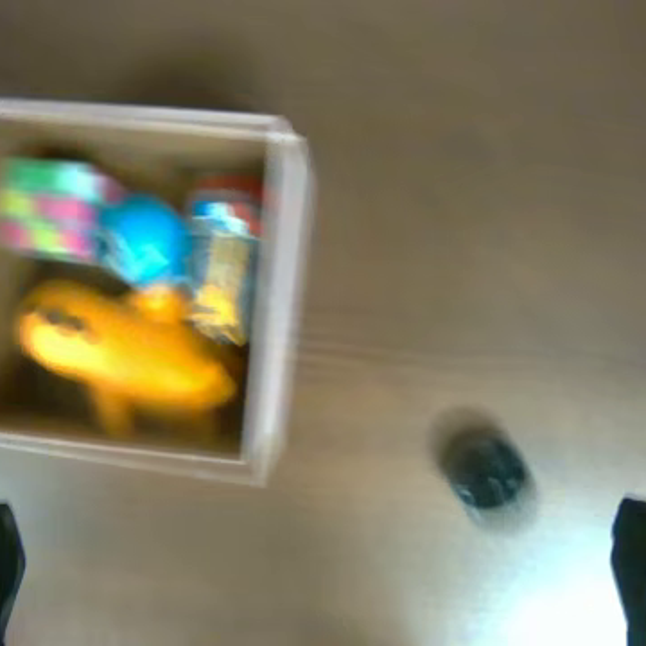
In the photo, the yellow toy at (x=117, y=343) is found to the left of the gripper.
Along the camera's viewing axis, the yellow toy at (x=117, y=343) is 35cm out.
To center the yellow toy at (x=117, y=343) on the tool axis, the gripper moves 11cm left and 9cm down.
